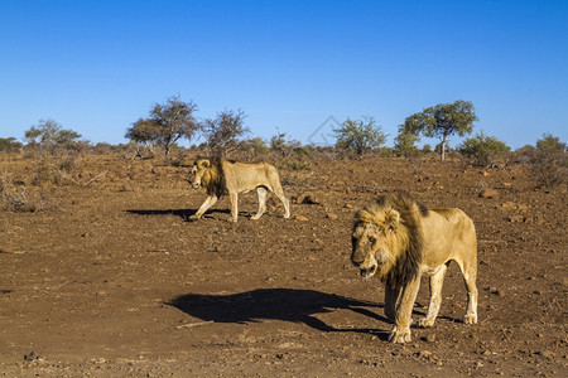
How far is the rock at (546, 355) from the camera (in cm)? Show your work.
Edge pixels: (538, 352), (553, 357)
True span ≈ 18.5 cm
Span in pixels = √((553 - 538)² + (357 - 352)²) = 16 px
Focal length ≈ 570 px
Distance from the camera = focal length × true span / span in pixels = 570 × 18.5 / 16 = 659.1 cm
